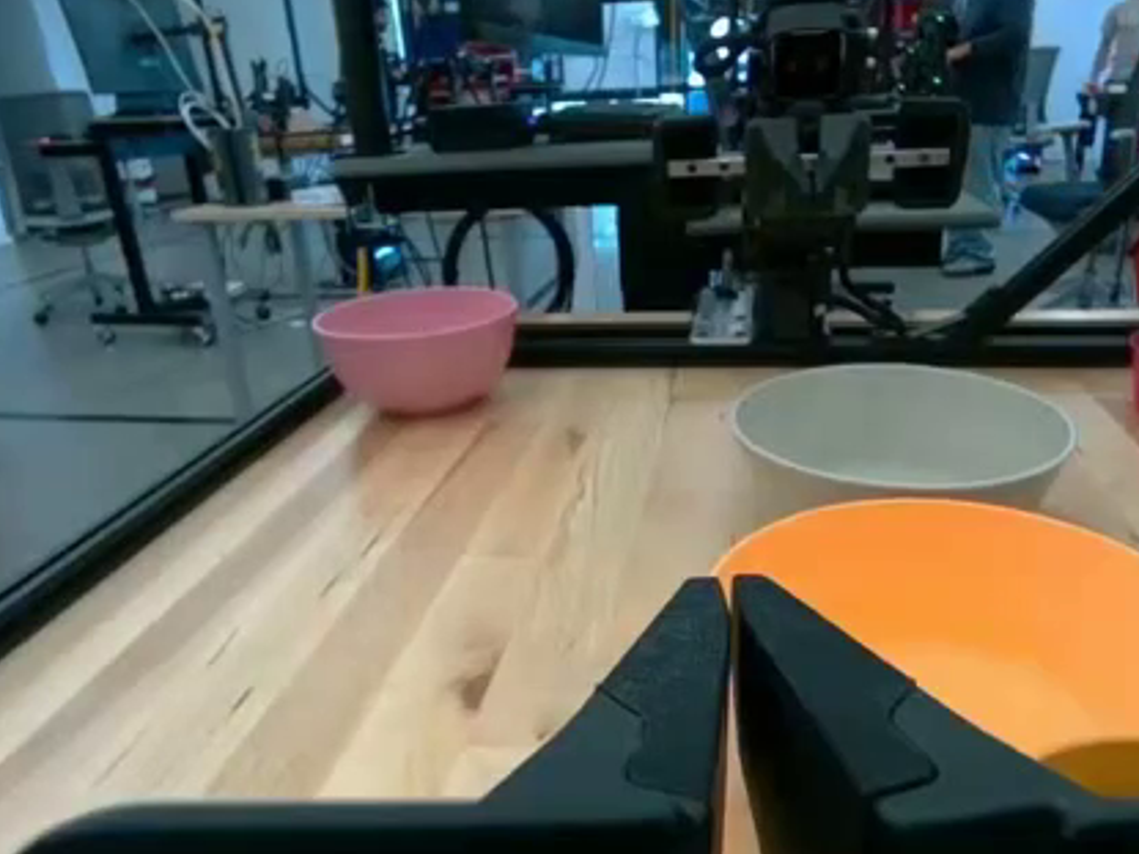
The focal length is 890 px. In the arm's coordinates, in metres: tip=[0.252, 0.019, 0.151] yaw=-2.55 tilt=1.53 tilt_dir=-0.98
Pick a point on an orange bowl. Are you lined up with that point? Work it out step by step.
Orange bowl: pixel (1036, 621)
Going straight down, the gripper lands: below the picture
Offset right in the picture: about 0.136 m
Offset up in the picture: about 0.204 m
Picture right, in the arm's axes = (cos(yaw), sin(yaw)) = (cos(-2.55), sin(-2.55)) = (-0.830, -0.558)
Picture up, in the arm's axes = (-sin(yaw), cos(yaw)) = (0.558, -0.830)
Move = offset right * picture right + offset up * picture up = 0.136 * (-0.830, -0.558) + 0.204 * (0.558, -0.830) = (0.001, -0.245) m
Target = tip + move = (0.252, 0.019) + (0.001, -0.245) = (0.253, -0.226) m
Distance to move = sqrt(0.001^2 + (-0.245)^2) = 0.245 m
Lined up (within 0.02 m)? 0.245 >= 0.02, so no
